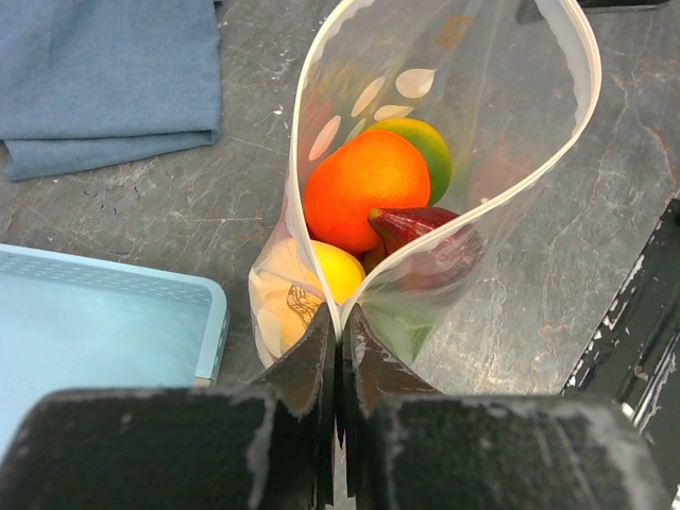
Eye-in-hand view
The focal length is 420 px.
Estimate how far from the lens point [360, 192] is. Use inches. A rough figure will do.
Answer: 9
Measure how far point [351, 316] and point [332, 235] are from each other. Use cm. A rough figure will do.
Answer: 11
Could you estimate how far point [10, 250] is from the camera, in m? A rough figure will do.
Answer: 0.28
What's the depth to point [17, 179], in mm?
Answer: 382
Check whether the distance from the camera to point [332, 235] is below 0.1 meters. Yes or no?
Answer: no
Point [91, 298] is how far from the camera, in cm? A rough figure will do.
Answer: 36
